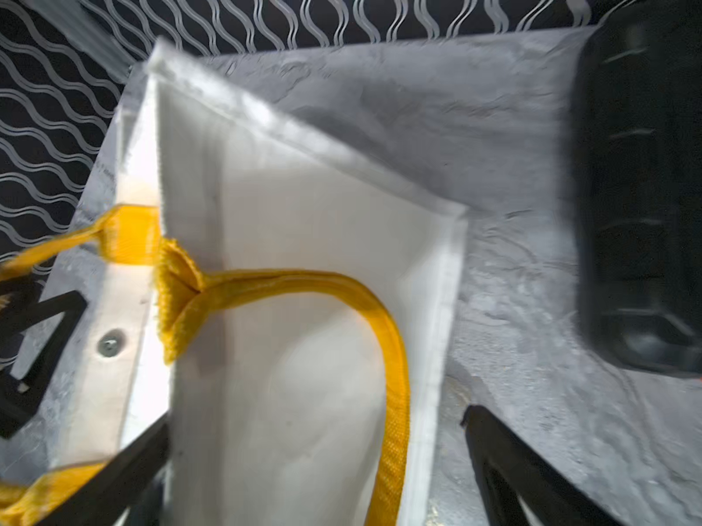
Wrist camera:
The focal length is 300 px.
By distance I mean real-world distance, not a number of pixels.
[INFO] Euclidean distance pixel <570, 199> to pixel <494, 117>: 11.8 centimeters
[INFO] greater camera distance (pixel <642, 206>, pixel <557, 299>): Pixel <557, 299>
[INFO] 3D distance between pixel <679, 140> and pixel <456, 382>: 24.3 centimeters
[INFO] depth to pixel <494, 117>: 34.8 centimeters
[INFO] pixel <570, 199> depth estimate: 30.9 centimeters
